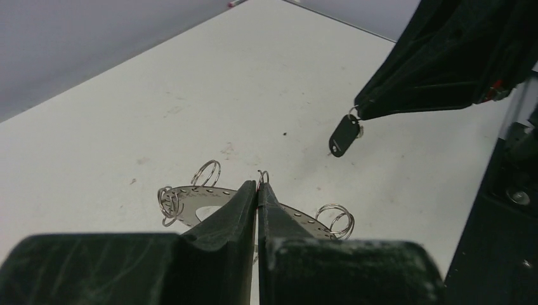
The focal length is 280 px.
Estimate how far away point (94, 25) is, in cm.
55.8
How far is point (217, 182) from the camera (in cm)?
41.9
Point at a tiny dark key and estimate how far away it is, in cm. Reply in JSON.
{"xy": [344, 136], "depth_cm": 21.8}
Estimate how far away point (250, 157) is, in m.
0.45
